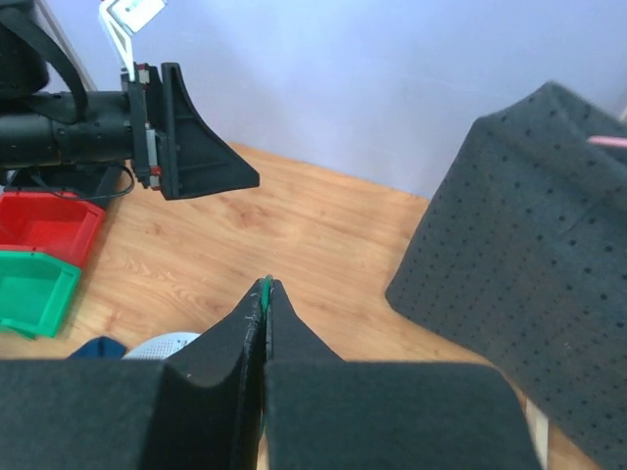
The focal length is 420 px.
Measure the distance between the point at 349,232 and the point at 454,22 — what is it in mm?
348

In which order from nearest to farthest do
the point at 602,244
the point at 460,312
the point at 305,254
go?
1. the point at 602,244
2. the point at 460,312
3. the point at 305,254

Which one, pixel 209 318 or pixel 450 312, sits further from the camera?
pixel 209 318

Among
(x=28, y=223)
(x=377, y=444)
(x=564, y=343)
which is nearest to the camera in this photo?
(x=377, y=444)

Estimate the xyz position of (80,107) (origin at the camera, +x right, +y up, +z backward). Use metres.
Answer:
(-0.162, 0.089, -0.281)

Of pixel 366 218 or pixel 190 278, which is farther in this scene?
pixel 366 218

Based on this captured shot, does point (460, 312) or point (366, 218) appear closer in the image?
point (460, 312)

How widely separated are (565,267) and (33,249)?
713 millimetres

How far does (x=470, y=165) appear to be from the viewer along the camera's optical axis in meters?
0.371

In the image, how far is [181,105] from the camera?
0.304 meters

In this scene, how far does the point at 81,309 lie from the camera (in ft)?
2.200

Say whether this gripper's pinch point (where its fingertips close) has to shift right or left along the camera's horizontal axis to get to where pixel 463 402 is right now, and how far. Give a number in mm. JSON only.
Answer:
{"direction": "right", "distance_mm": 27}

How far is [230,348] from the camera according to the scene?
8.3 cm

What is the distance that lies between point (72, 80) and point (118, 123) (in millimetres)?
39

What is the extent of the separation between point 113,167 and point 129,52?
543mm

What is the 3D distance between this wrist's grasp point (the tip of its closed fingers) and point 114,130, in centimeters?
21.8

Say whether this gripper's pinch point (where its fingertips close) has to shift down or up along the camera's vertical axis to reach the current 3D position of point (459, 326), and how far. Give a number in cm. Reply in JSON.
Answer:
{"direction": "down", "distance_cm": 9.8}

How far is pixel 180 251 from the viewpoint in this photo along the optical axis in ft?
2.370

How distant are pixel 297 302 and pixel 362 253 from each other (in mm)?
137

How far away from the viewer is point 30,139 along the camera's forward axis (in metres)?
0.279

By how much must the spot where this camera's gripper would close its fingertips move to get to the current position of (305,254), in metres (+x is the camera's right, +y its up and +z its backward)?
(0.001, -0.013, -0.558)

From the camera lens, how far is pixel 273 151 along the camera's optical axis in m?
0.827

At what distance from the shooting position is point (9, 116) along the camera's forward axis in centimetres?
27.2

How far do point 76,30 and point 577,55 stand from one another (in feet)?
2.706

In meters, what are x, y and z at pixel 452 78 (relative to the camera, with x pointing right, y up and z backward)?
(0.178, 0.202, -0.555)

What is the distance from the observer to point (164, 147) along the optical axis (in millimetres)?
303

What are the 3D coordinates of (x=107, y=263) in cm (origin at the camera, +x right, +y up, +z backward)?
(-36.3, -5.1, -71.7)
